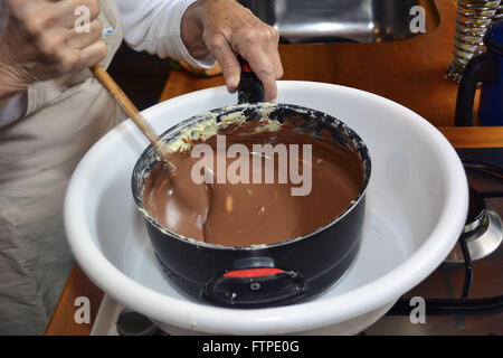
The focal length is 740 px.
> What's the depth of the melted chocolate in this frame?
75.3 cm
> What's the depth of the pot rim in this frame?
80.9 cm
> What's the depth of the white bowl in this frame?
79.8 cm
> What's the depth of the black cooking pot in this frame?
64.5 cm
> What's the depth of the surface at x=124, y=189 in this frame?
82.7 cm
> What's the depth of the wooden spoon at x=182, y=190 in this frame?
77.5 cm
